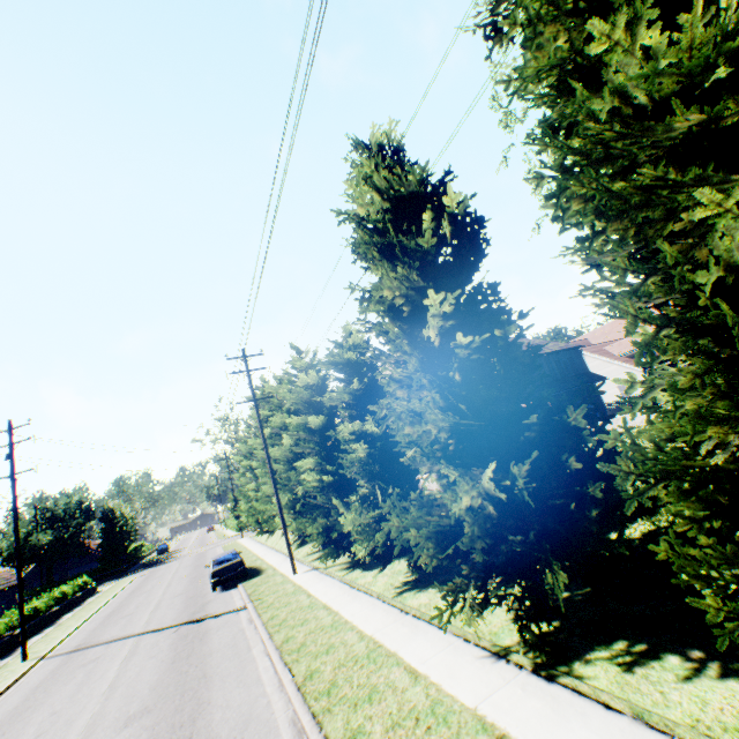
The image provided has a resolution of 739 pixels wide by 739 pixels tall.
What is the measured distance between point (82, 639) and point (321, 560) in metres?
14.3

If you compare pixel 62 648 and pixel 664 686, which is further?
pixel 62 648

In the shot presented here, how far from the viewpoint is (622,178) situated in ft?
13.6

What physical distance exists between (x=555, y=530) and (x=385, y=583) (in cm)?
815

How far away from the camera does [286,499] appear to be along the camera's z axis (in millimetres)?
21312

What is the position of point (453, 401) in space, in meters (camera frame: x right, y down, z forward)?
(1.70, 0.65, 7.51)

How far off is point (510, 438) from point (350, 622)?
6.85m

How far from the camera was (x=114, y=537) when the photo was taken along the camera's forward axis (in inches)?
2207

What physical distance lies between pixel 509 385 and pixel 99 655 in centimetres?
1924

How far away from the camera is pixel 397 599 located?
429 inches

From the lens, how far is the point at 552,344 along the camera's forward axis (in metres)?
34.1

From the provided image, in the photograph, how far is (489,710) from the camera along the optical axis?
17.7 ft

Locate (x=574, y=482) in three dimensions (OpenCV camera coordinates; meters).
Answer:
(3.84, 2.11, 6.91)

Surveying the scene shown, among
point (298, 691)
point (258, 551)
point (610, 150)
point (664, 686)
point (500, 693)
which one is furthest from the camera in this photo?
point (258, 551)

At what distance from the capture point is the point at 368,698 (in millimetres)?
6547

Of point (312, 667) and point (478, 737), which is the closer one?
point (478, 737)

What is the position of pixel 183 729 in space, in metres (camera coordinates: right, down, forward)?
(-3.86, 7.44, 7.64)

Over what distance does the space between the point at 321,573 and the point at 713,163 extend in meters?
17.8

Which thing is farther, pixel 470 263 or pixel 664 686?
pixel 470 263

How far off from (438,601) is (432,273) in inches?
338

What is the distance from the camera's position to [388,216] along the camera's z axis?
348 inches

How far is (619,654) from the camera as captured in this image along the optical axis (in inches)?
230

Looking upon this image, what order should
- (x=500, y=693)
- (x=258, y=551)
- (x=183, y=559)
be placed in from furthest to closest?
1. (x=183, y=559)
2. (x=258, y=551)
3. (x=500, y=693)
